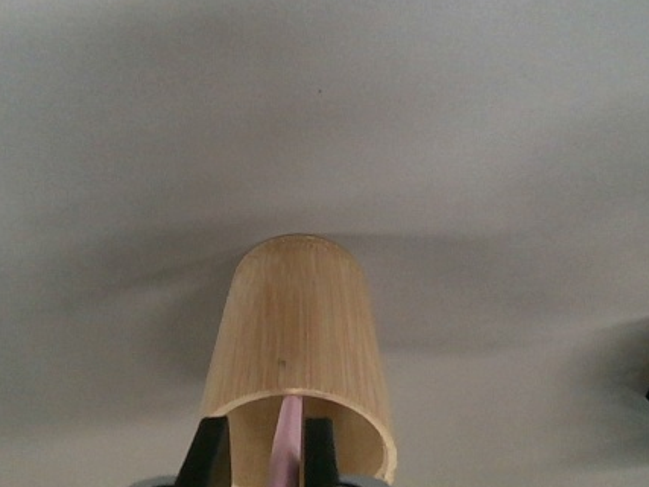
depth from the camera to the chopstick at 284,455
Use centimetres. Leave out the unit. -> 18.3
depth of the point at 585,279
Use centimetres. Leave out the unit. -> 34.5
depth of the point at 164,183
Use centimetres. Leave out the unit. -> 31.3
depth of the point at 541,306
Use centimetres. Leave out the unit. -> 35.4
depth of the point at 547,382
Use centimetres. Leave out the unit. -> 38.2
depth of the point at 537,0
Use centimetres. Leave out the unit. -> 27.4
